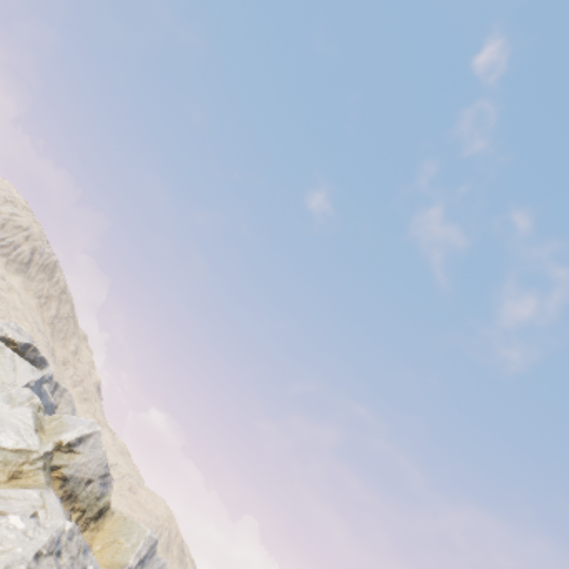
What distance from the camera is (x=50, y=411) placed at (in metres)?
38.0

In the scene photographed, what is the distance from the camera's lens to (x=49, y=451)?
77.8 ft

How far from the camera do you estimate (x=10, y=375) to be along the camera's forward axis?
103 feet

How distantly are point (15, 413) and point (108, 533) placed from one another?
25.9 ft

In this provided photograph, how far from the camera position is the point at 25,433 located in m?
23.8

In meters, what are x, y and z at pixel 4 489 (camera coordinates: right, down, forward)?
(-12.00, 8.77, 20.48)

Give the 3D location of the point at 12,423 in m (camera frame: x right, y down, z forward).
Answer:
(-13.41, 6.84, 23.94)

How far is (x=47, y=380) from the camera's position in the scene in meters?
39.9

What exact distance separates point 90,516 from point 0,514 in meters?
10.5

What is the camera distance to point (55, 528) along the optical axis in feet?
52.8

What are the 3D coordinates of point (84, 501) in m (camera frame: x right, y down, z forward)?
(-10.36, 11.16, 25.08)

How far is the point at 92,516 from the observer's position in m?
25.5

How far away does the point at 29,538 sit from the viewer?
49.5ft

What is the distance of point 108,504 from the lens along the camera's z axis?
2654 cm
